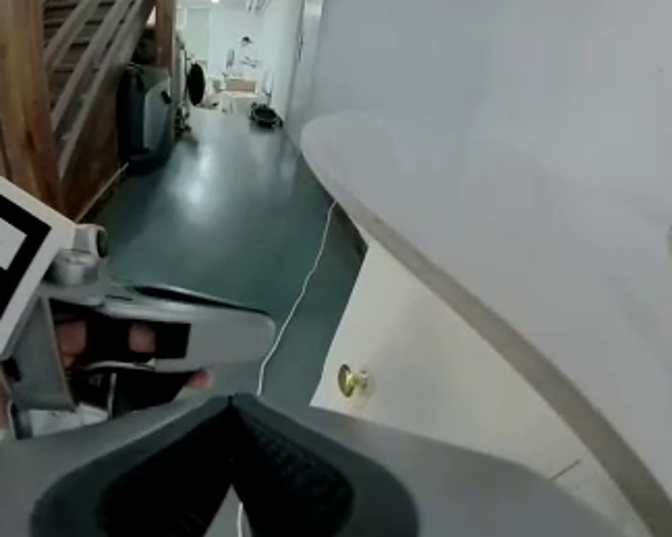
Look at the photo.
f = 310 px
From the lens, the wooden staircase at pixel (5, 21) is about 0.309 m away.
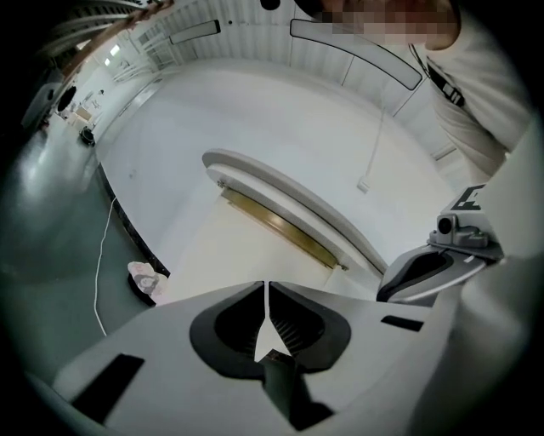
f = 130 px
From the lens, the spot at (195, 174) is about 0.831 m away.
